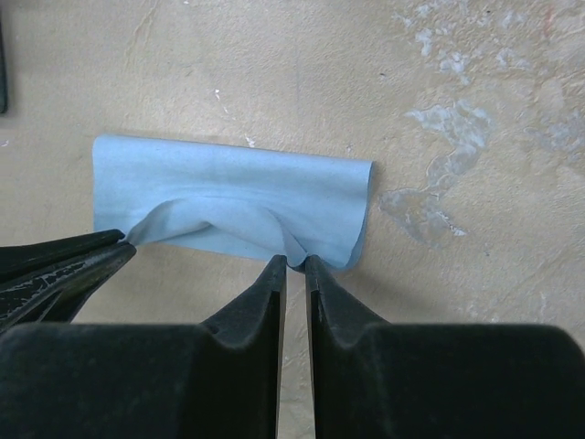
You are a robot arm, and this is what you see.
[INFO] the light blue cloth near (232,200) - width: 5.4 cm.
